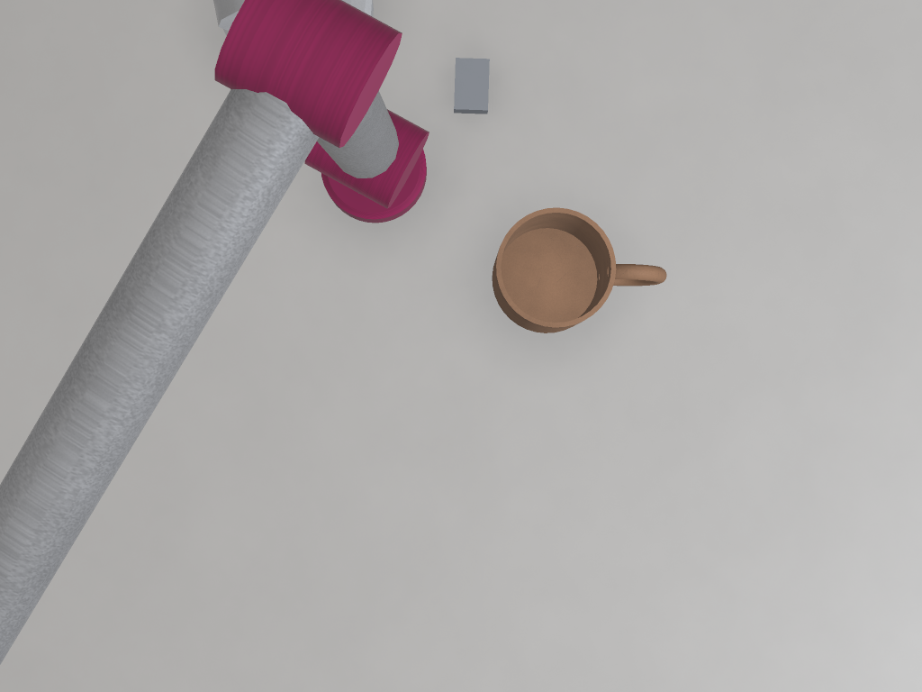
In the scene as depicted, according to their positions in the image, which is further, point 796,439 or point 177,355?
point 796,439

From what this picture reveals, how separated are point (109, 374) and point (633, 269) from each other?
46.6 cm

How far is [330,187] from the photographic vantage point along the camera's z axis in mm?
1243

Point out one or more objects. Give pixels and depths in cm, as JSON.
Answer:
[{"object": "block", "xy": [471, 86], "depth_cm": 126.2}]

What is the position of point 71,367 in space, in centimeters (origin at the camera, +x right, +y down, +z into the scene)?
(-16.5, 0.9, 80.3)

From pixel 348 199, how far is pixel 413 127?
0.118 meters

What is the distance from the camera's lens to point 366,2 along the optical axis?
1247mm

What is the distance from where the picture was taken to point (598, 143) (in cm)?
127.9

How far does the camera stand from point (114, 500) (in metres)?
1.272

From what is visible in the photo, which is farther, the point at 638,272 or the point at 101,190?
the point at 101,190

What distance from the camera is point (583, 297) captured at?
4.176 feet

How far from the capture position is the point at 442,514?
4.176 feet

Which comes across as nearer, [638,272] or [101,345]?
[101,345]

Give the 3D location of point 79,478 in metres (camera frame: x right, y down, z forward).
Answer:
(-0.162, 0.056, 0.807)

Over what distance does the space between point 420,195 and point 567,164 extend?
0.103m

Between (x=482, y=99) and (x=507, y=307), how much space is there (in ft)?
0.503

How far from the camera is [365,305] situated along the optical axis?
127.6 centimetres

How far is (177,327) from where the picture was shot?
78.6cm
